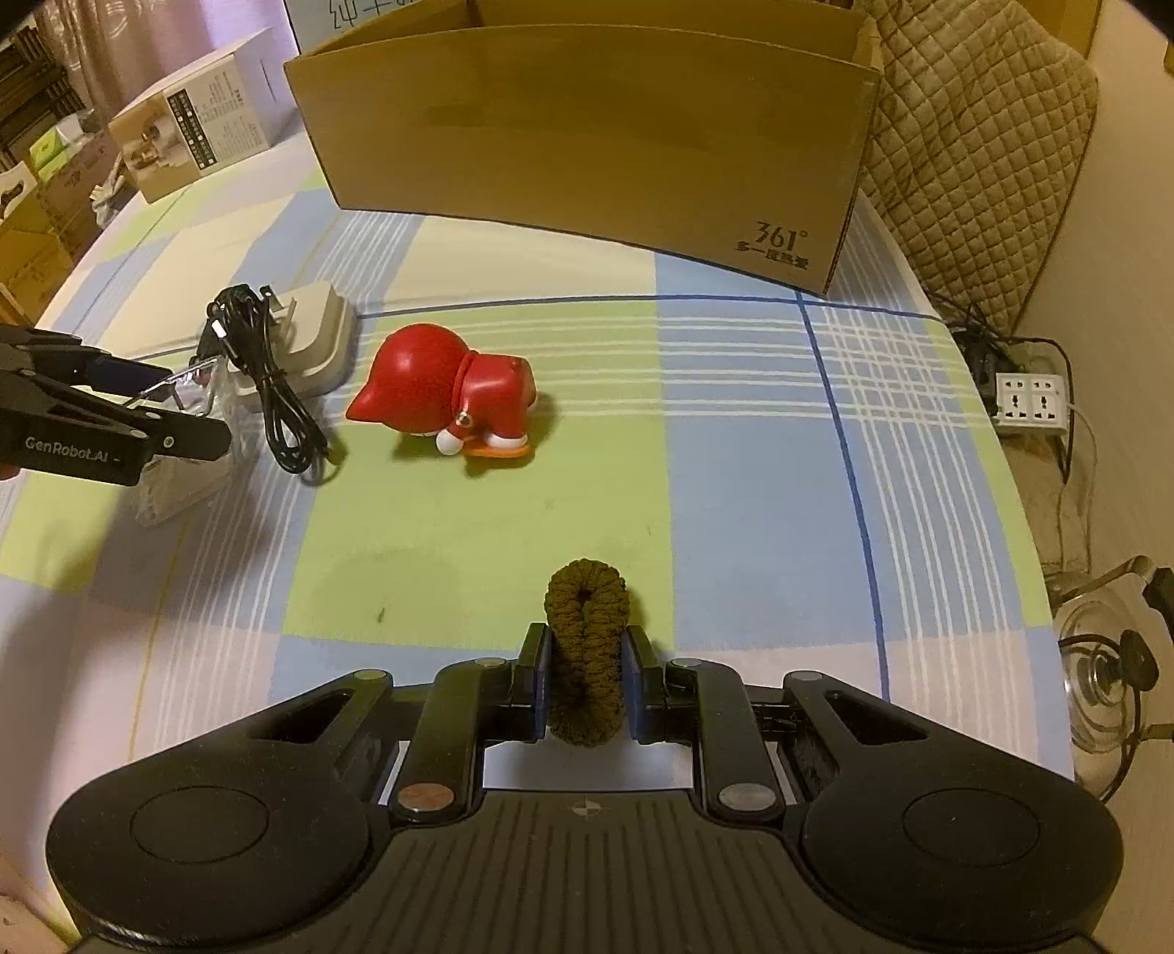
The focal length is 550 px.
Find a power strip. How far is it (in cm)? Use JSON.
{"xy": [1033, 402], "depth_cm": 50.4}
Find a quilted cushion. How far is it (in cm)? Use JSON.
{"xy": [976, 177], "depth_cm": 46.2}
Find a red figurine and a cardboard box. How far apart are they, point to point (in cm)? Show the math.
Red figurine: at (430, 385), depth ≈ 19.3 cm
Cardboard box: at (698, 130), depth ≈ 19.7 cm
Gap across the image ≈ 16.2 cm
Depth gap = 19.7 − 19.3 = 0.4 cm
Straight-line distance = √(gap across the image² + depth gap²) = √(16.2² + 0.4²) = 16.2 cm
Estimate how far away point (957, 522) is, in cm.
18.8
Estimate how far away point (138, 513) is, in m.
0.215
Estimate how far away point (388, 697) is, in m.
0.086
